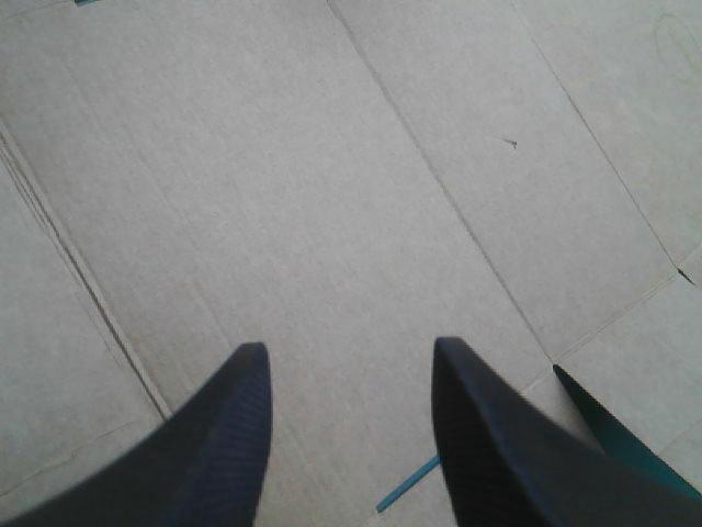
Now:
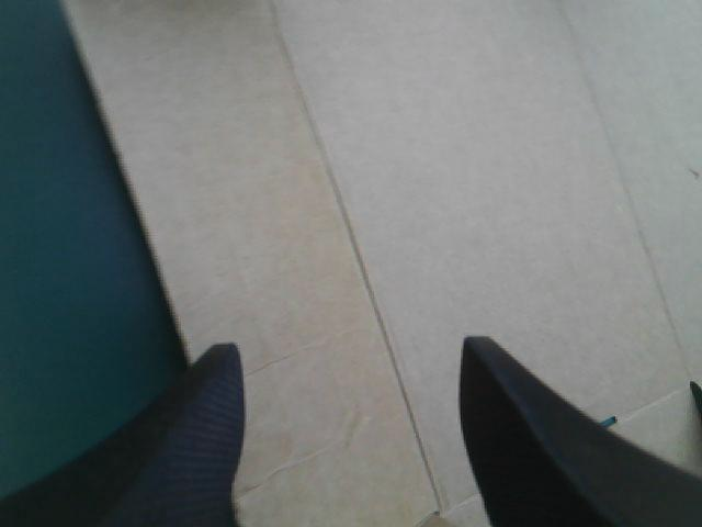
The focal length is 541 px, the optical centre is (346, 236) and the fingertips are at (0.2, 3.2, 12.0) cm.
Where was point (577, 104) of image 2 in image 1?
[364, 102]
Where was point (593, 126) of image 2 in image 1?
[388, 121]
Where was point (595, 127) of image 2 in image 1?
[389, 122]
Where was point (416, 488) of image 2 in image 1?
out of view
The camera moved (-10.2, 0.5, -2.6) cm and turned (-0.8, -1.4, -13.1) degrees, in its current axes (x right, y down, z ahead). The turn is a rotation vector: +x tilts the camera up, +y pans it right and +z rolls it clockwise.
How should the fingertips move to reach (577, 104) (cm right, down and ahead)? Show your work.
Same point in image 1: (364, 102)
Lens distortion: small
With the camera's turn undone = (364, 102) rotated by (0.8, 1.4, 13.1) degrees = (408, 103)
Disparity in x = 408 - 577 = -169 px
Pixels from centre = 408 - 346 = 62 px
Depth = (focal length * move right - pixels from centre * move ahead) / disparity = (541 * (-10.2) - 62 * (-2.6)) / (-169) = (-5518.2 - (-161.2)) / (-169) = -5357 / (-169) = 31.7 cm
Right of the camera ≈ 13.4 cm
Down from the camera ≈ -7.6 cm
From the fingertips = (right, down, depth) - fingertips = (13.4, -7.6, 31.7) - (0.2, 3.2, 12.0) = (13.2, -10.8, 19.7) cm
Between the fingers? no
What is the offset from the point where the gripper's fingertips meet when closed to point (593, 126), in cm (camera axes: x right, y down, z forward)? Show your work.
Same point in image 1: (388, 121)
Lens distortion: small
With the camera's turn undone = (388, 121) rotated by (0.8, 1.4, 13.1) degrees = (427, 127)
Disparity in x = 427 - 593 = -166 px
Pixels from centre = 427 - 346 = 81 px
Depth = (focal length * move right - pixels from centre * move ahead) / disparity = (541 * (-10.2) - 81 * (-2.6)) / (-166) = (-5518.2 - (-210.6)) / (-166) = -5307.6 / (-166) = 32.0 cm
Right of the camera ≈ 14.5 cm
Down from the camera ≈ -6.4 cm
From the fingertips = (right, down, depth) - fingertips = (14.5, -6.4, 32.0) - (0.2, 3.2, 12.0) = (14.3, -9.6, 20.0) cm
Between the fingers? no
